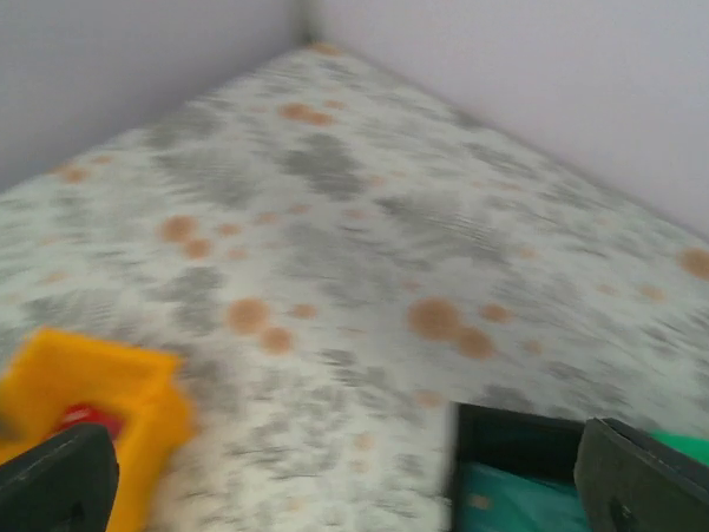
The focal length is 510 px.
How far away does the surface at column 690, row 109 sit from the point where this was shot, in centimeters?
Roughly 45.6cm
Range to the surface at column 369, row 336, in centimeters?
Roughly 45.0cm
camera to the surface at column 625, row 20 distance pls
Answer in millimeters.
Roughly 456mm
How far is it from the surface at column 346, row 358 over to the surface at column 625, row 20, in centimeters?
Roughly 38.9cm
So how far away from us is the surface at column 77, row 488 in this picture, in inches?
Roughly 3.3in
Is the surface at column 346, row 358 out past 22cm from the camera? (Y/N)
Y
